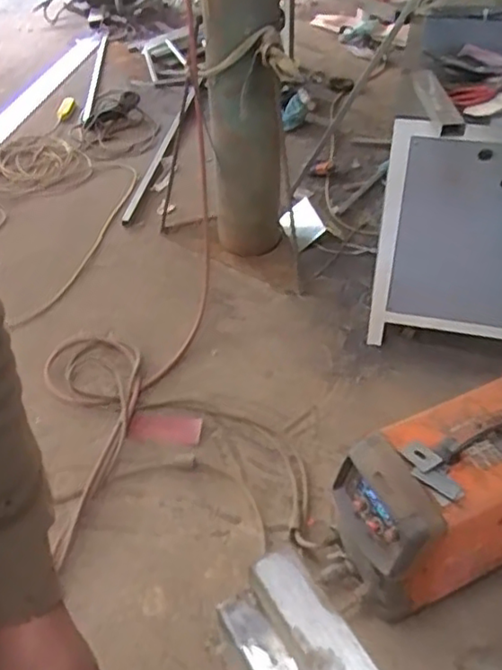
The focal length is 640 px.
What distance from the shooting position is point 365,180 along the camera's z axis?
2.607 metres

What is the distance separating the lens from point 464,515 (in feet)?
3.779

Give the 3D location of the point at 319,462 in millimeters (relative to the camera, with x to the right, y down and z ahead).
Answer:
(171, 318, 1661)

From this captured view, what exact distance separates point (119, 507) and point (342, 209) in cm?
148.6

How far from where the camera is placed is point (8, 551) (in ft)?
1.456

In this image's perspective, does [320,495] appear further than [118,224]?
No

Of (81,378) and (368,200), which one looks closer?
(81,378)

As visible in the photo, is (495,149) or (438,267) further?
(438,267)

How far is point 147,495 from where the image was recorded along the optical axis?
1.623 meters

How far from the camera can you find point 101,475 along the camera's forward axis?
1.658 meters

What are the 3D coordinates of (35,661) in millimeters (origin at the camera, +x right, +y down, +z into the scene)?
(-140, 210, 436)

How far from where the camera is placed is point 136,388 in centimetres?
180.3

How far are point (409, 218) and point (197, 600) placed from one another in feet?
3.326

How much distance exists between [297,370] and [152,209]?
0.953m

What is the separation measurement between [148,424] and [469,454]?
0.856 meters

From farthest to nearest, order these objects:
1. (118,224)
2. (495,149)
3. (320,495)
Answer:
(118,224) > (320,495) > (495,149)

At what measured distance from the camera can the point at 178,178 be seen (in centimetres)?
227.8

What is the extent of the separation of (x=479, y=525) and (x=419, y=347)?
80.8cm

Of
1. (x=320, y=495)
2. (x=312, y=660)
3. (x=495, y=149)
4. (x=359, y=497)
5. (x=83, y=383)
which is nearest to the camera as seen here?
(x=312, y=660)

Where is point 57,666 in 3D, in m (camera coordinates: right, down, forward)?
(-0.127, 0.215, 0.441)

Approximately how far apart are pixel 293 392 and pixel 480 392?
1.923ft

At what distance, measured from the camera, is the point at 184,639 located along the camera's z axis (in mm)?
1344

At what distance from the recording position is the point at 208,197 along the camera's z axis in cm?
215.2
